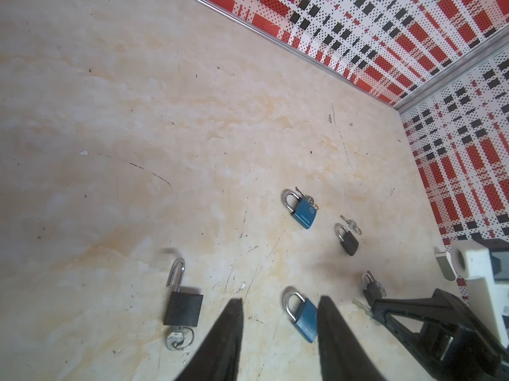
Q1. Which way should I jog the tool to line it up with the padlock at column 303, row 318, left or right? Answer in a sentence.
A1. The padlock at column 303, row 318 lies to the gripper's right.

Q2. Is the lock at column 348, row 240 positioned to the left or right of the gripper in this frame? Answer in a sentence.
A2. In the photo, the lock at column 348, row 240 is found to the right of the gripper.

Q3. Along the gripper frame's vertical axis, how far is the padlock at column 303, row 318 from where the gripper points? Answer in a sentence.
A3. Looking through the wrist camera, the vertical separation between the gripper's forward line and the padlock at column 303, row 318 is 18.3 cm down.

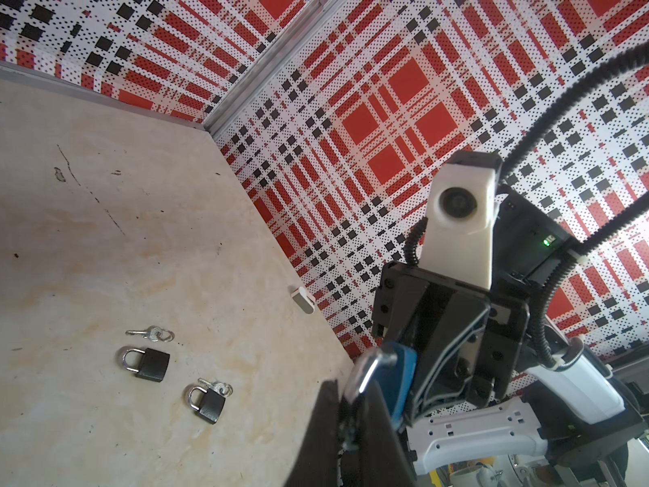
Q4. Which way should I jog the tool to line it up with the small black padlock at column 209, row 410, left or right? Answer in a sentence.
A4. The small black padlock at column 209, row 410 lies to the gripper's left.

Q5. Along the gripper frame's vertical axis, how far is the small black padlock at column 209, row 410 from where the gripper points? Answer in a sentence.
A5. Looking through the wrist camera, the vertical separation between the gripper's forward line and the small black padlock at column 209, row 410 is 25.6 cm down.

